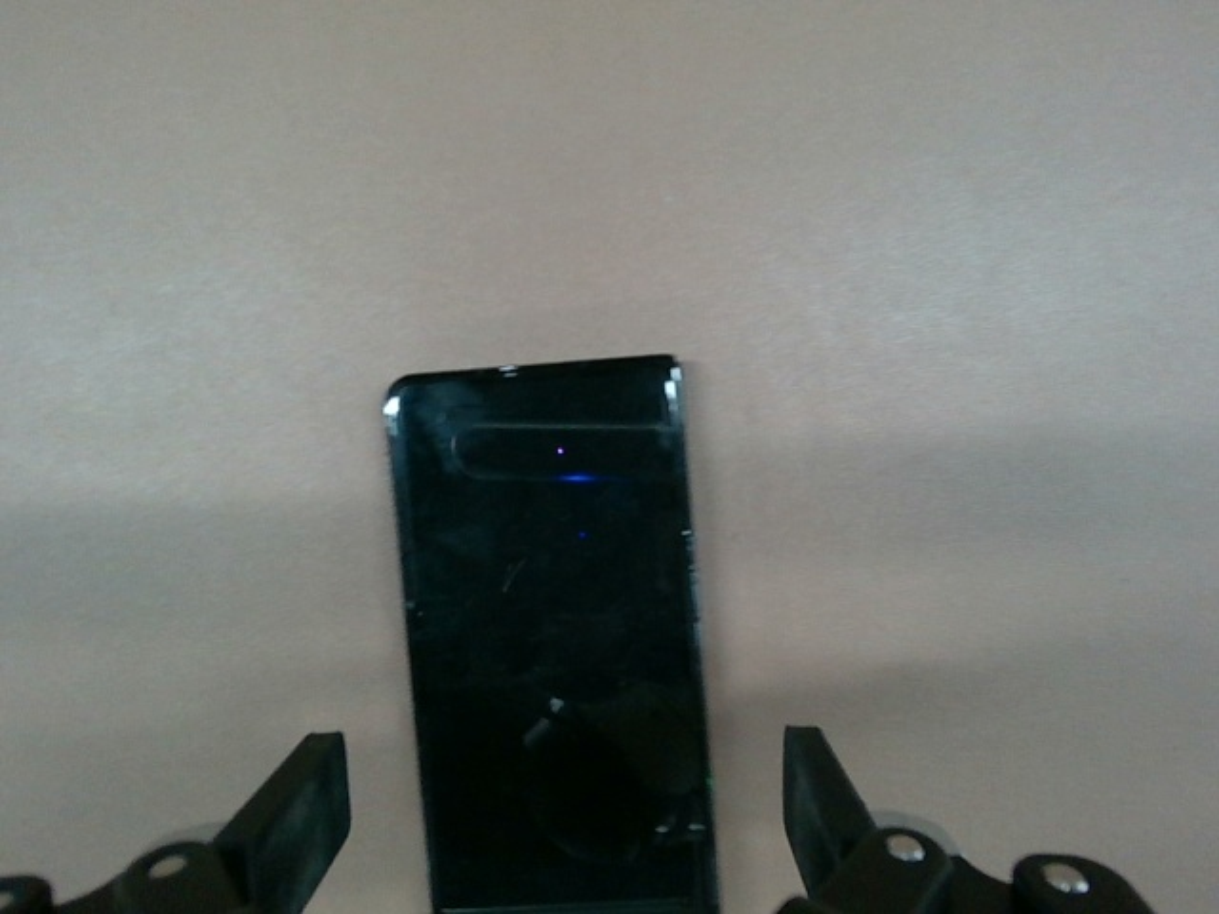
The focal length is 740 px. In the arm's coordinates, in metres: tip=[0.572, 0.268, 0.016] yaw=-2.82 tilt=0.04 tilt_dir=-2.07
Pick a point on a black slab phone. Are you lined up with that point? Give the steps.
Black slab phone: at (549, 650)
Going straight down, the gripper lands at: (571, 714)
Error right in the image ≈ -0.005 m
Error up in the image ≈ 0.016 m
Image right, in the arm's axes = (cos(yaw), sin(yaw)) = (cos(-2.82), sin(-2.82)) = (-0.949, -0.316)
Image up, in the arm's axes = (-sin(yaw), cos(yaw)) = (0.316, -0.949)
Move = error right × image right + error up × image up = -0.005 × (-0.949, -0.316) + 0.016 × (0.316, -0.949) = (0.010, -0.014) m
Target = tip + move = (0.572, 0.268) + (0.010, -0.014) = (0.582, 0.254) m
Distance to move = √(0.010² + (-0.014)²) = 0.017 m
Lined up (within 0.02 m)? 0.017 < 0.02, so yes
